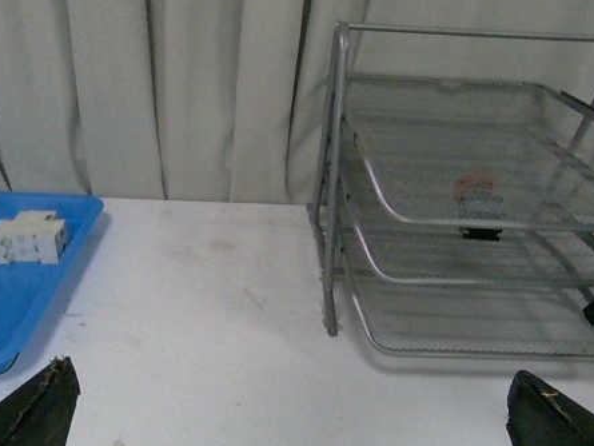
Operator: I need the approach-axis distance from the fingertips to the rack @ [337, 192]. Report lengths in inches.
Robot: 16.0 in
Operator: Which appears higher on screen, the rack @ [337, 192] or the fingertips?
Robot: the rack @ [337, 192]
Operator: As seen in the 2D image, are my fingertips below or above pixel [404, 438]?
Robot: above
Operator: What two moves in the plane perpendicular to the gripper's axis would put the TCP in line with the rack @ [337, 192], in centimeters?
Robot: 9.1 cm right, 14.1 cm down
